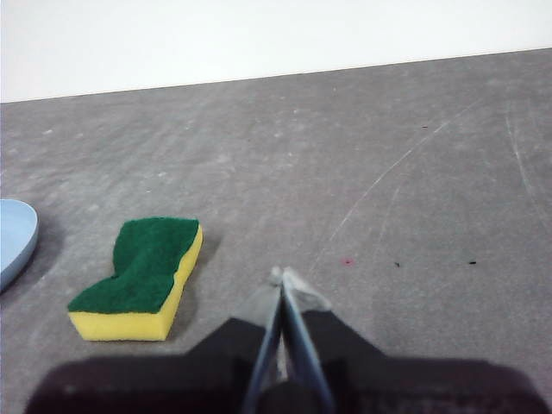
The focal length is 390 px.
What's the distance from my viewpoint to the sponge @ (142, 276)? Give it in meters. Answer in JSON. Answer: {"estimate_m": 0.275}
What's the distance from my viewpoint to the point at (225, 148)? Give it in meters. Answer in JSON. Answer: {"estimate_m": 0.516}
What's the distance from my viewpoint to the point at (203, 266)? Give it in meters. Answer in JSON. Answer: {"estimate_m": 0.328}
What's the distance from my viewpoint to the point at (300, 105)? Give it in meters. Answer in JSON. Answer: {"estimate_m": 0.611}
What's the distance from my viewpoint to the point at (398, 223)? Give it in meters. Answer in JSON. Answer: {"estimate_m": 0.337}
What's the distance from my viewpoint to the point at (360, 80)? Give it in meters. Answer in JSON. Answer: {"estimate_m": 0.672}
